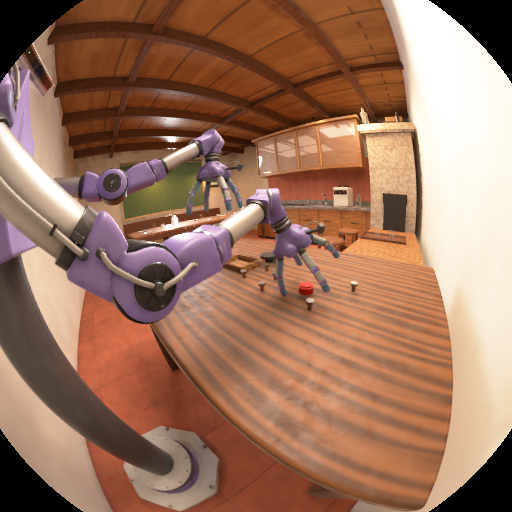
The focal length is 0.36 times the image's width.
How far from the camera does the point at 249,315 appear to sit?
52.1 cm

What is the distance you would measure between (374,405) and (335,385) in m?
0.087

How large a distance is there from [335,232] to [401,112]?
3.354m

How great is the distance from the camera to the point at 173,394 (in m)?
0.923

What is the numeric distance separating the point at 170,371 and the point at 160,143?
5.444 meters

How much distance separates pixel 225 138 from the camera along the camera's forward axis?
15.214 ft

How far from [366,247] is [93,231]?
82.14 inches

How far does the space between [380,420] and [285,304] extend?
42.6cm

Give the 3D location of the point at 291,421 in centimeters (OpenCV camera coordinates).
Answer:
(5.6, 26.3, 20.9)

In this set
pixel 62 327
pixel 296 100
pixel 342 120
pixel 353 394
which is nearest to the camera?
pixel 353 394

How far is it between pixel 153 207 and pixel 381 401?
609.6 cm

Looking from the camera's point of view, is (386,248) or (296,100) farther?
(296,100)

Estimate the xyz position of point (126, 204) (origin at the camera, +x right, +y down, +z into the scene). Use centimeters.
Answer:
(-374.8, -149.0, 434.4)

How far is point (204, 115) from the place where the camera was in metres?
3.060

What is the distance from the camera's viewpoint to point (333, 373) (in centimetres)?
29.2

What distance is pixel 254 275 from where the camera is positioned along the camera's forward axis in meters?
0.802

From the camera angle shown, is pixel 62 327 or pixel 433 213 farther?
pixel 433 213

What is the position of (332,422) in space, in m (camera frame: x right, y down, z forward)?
(0.121, 0.263, 0.192)

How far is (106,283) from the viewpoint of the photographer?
14.4cm

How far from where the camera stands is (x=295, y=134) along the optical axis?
3808 mm

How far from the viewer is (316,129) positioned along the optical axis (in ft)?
11.354

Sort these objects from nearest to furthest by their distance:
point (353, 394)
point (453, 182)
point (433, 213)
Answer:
point (353, 394)
point (453, 182)
point (433, 213)
